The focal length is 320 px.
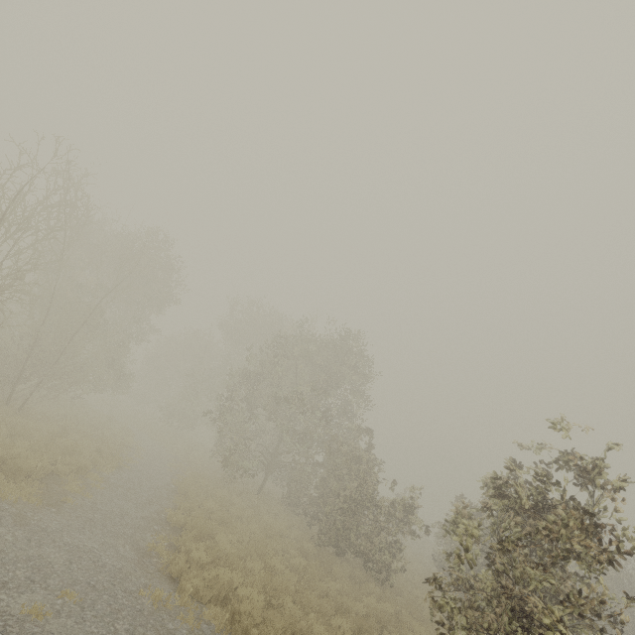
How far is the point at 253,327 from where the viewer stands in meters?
33.3

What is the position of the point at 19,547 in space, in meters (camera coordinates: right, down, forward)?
(-5.80, 4.47, 6.18)

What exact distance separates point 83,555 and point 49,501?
3174 millimetres

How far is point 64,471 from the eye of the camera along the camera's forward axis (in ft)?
36.1

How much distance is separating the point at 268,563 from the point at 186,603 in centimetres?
379

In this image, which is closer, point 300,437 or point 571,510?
point 571,510

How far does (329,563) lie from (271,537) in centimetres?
265

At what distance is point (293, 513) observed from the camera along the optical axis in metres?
20.0

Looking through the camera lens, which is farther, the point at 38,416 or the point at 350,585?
the point at 38,416

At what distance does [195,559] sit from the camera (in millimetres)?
8398

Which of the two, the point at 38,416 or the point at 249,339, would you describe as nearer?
the point at 38,416

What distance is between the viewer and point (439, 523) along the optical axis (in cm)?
1866

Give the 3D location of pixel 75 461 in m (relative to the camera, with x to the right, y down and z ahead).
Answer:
(-8.84, 5.28, 11.62)

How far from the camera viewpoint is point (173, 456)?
22.9 metres

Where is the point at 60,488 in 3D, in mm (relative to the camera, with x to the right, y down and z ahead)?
(-8052, 5353, 9930)

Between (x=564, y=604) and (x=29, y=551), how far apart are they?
9302 millimetres

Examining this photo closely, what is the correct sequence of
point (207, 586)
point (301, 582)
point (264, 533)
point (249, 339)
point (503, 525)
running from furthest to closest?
point (249, 339) → point (264, 533) → point (301, 582) → point (207, 586) → point (503, 525)

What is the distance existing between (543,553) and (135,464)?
1748 centimetres

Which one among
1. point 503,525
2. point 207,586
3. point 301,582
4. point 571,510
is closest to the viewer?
point 571,510

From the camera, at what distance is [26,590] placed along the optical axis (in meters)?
5.23

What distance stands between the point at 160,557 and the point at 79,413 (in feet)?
54.0

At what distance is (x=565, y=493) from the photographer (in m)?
5.01

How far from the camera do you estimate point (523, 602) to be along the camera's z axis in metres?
5.68
